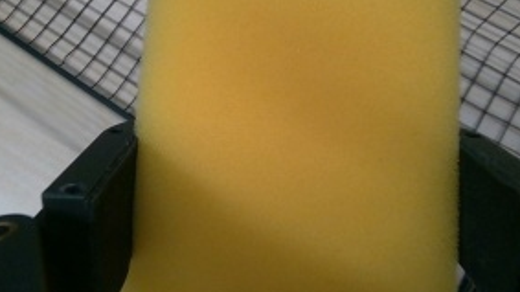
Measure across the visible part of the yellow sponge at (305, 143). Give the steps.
Actual span ~ 6.5 cm
Endpoints: (141, 141), (457, 145)
Span in the image = sqrt((457 - 141)**2 + (145 - 141)**2) = 316 px
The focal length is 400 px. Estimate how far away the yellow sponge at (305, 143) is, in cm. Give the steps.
Depth = focal length * actual span / span in the image = 400 * 6.5 / 316 = 8.2 cm
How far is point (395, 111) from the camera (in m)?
0.081
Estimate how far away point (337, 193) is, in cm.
8.0
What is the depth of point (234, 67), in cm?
8.3
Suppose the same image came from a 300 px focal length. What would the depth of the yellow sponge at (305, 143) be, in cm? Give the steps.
Depth = focal length * actual span / span in the image = 300 * 6.5 / 316 = 6.2 cm
